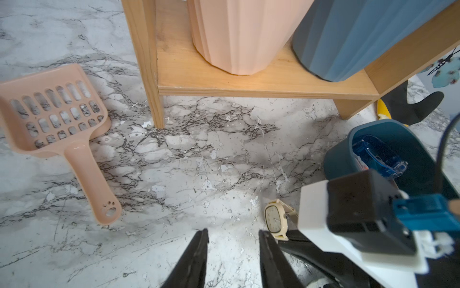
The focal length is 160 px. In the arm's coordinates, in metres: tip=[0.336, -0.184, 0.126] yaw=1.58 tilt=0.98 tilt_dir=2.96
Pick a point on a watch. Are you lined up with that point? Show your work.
Watch: pixel (276, 219)
Spot straight below the gripper: (207, 237)
Error right in the image ≈ 0.075 m
Error up in the image ≈ 0.017 m
Image right, in the arm's axes = (cos(yaw), sin(yaw)) = (cos(1.58), sin(1.58)) = (-0.009, 1.000)
Image up, in the arm's axes = (-sin(yaw), cos(yaw)) = (-1.000, -0.009)
Move = error right × image right + error up × image up = 0.075 × (-0.009, 1.000) + 0.017 × (-1.000, -0.009) = (-0.018, 0.075) m
Goal = tip + move = (0.336, -0.184) + (-0.018, 0.075) = (0.318, -0.109) m
Length of the move = √((-0.018)² + 0.075²) = 0.077 m
Lined up (within 0.02 m)? 0.077 ≥ 0.02, so no
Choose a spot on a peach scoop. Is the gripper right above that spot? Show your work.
Peach scoop: pixel (54, 117)
Spot straight below the gripper: (207, 237)
Error right in the image ≈ -0.192 m
Error up in the image ≈ 0.120 m
Image right, in the arm's axes = (cos(yaw), sin(yaw)) = (cos(1.58), sin(1.58)) = (-0.009, 1.000)
Image up, in the arm's axes = (-sin(yaw), cos(yaw)) = (-1.000, -0.009)
Move = error right × image right + error up × image up = -0.192 × (-0.009, 1.000) + 0.120 × (-1.000, -0.009) = (-0.118, -0.193) m
Goal = tip + move = (0.336, -0.184) + (-0.118, -0.193) = (0.218, -0.377) m
Length of the move = √((-0.118)² + (-0.193)²) = 0.226 m
Lined up (within 0.02 m)? 0.226 ≥ 0.02, so no
